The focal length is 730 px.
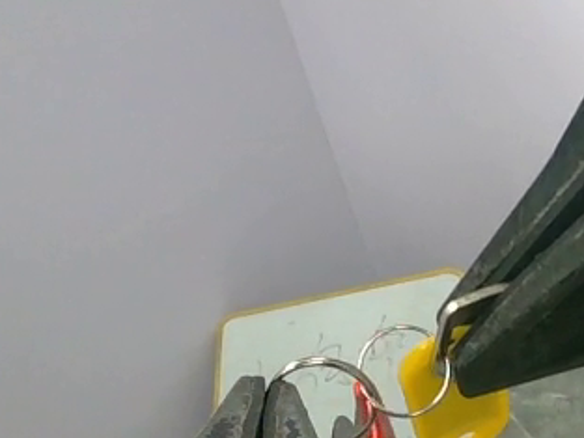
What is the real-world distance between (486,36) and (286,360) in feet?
1.30

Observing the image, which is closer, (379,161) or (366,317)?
(366,317)

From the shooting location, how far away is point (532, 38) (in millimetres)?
726

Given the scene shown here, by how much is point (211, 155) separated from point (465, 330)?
0.72 m

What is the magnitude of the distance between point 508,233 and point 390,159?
787 millimetres

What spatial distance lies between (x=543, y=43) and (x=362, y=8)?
0.694 ft

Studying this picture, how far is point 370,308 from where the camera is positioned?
80.3 centimetres

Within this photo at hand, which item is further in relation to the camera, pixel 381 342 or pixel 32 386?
pixel 381 342

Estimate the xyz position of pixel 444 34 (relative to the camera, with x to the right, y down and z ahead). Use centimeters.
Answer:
(15.9, -18.9, 78.5)

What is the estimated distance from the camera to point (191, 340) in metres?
0.82

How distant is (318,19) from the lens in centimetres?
88.5

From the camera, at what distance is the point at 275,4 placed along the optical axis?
0.91 meters

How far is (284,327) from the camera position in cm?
83.3

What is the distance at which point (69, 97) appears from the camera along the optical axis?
732mm

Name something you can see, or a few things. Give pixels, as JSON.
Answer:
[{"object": "keyring", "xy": [325, 369]}, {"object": "yellow-headed key", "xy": [459, 416]}]

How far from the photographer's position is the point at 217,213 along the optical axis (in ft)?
2.78

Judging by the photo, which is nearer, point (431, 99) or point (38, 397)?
point (38, 397)

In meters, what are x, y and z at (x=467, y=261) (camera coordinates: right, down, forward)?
(0.215, 0.054, 0.897)
